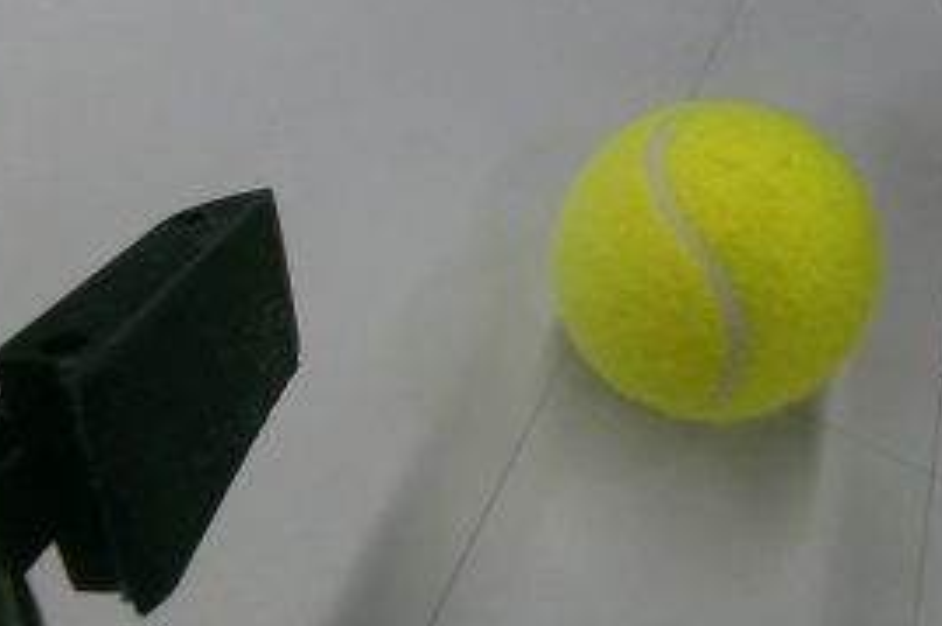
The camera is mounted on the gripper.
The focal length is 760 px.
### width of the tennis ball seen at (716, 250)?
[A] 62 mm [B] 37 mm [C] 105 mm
[A] 62 mm

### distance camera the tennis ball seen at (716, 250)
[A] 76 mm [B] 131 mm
[B] 131 mm

